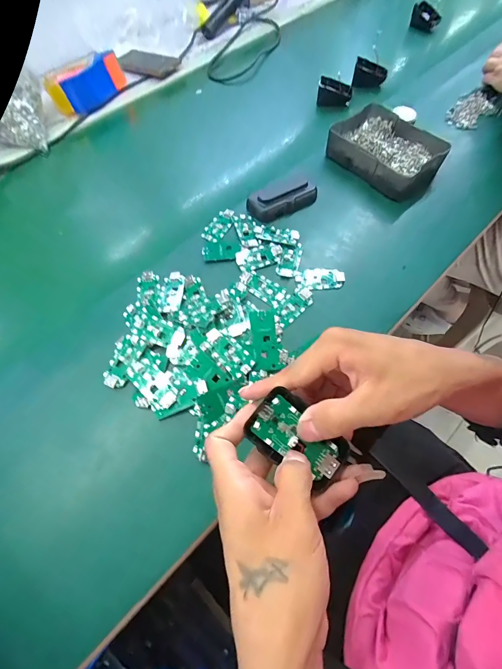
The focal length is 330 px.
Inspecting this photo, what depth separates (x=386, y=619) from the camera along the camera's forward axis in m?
0.382

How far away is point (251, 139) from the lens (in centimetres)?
86.6

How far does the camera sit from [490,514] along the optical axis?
398 mm

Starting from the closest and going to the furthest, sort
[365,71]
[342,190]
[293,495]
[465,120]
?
[293,495] < [342,190] < [465,120] < [365,71]

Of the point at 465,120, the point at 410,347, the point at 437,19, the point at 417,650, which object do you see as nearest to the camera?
the point at 410,347

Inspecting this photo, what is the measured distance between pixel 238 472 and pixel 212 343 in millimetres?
199

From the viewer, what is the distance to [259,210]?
0.485 m

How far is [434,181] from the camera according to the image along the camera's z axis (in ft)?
1.639

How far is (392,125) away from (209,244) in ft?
1.247

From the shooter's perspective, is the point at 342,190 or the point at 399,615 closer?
the point at 399,615

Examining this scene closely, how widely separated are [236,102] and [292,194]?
478 millimetres

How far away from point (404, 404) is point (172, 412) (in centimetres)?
24.2

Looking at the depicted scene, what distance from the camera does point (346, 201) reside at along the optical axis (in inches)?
20.24

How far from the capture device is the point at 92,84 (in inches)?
26.06

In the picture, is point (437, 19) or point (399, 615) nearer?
point (399, 615)

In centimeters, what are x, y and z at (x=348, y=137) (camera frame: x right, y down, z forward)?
(16.6, -33.6, 54.9)

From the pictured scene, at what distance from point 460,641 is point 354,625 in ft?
0.444

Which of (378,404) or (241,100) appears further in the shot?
(241,100)

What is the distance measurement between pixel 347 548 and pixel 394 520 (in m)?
0.088

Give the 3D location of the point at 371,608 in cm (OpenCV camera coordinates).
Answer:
(13.9, 31.7, 39.0)

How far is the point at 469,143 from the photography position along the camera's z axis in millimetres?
554

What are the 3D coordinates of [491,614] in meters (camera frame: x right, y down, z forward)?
(0.199, 0.230, 0.278)

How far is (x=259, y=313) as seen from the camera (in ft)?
1.332
